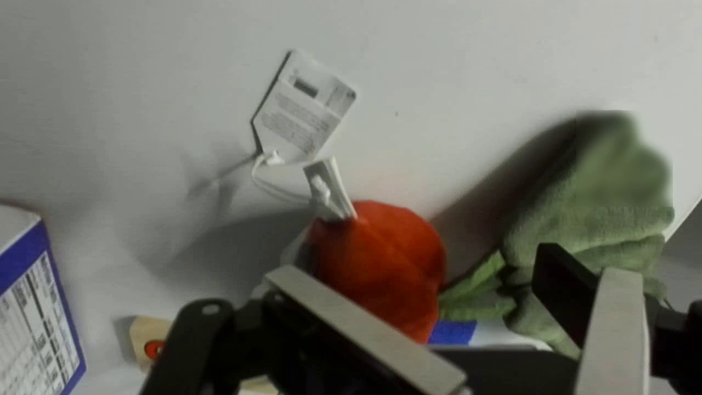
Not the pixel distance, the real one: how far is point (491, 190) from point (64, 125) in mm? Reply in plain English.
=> Going straight from point (491, 190) to point (64, 125) covers 230 millimetres.
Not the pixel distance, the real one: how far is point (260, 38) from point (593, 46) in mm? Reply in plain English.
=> Going straight from point (260, 38) to point (593, 46) covers 143 millimetres.
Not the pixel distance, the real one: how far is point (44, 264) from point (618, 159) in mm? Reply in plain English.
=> Going straight from point (44, 264) to point (618, 159) covers 332 millimetres.
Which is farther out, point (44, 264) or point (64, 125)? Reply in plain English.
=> Of point (44, 264) and point (64, 125), the one with the larger depth is point (44, 264).
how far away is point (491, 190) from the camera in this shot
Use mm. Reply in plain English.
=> The camera is separated from point (491, 190) by 217 millimetres.
